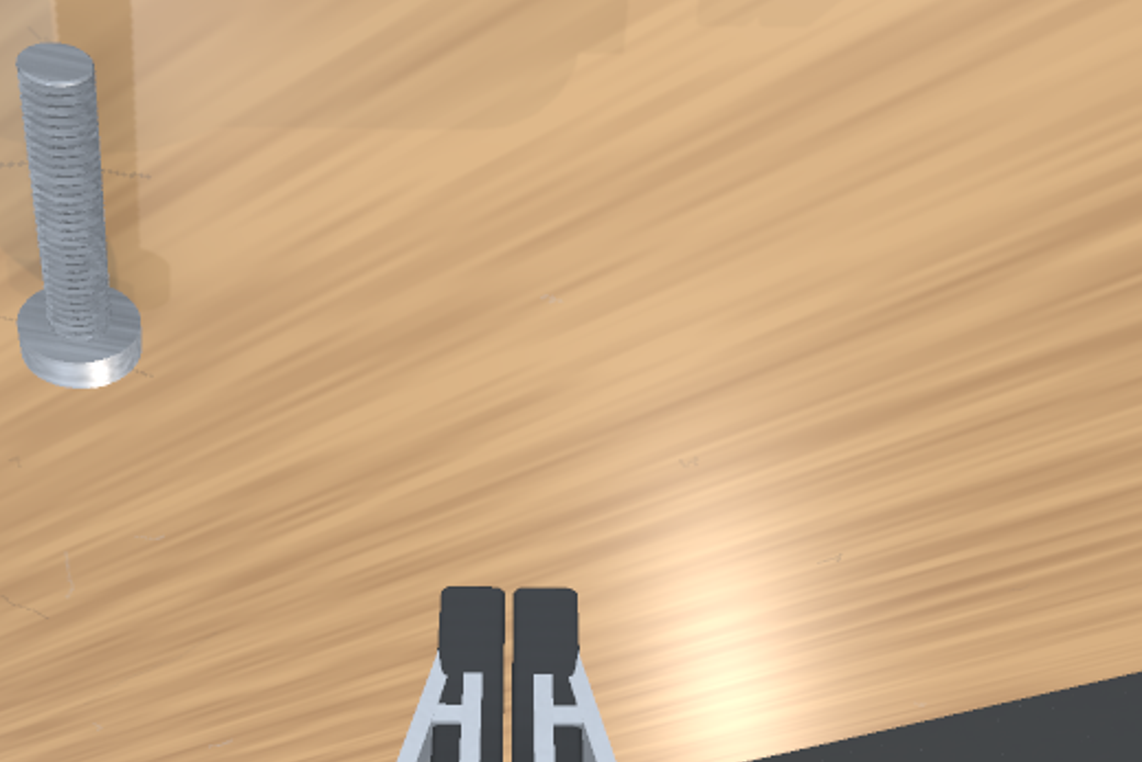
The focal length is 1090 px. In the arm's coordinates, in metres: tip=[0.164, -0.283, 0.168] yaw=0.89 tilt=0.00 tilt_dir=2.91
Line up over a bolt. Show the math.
Bolt: pixel (71, 229)
Spot straight below the gripper: (515, 206)
Gap right in the picture ≈ -0.064 m
Gap up in the picture ≈ 0.005 m (measured parallel to the ground, though from here the point appears below the landing spot)
Picture right, in the arm's axes = (cos(yaw), sin(yaw)) = (cos(0.89), sin(0.89)) = (0.629, 0.777)
Picture up, in the arm's axes = (-sin(yaw), cos(yaw)) = (-0.777, 0.629)
Move = gap right × picture right + gap up × picture up = -0.064 × (0.629, 0.777) + 0.005 × (-0.777, 0.629) = (-0.044, -0.047) m
Goal = tip + move = (0.164, -0.283) + (-0.044, -0.047) = (0.120, -0.330) m
Distance to move = √((-0.044)² + (-0.047)²) = 0.064 m
Lined up to begin with (within 0.02 m)? 0.064 ≥ 0.02, so no
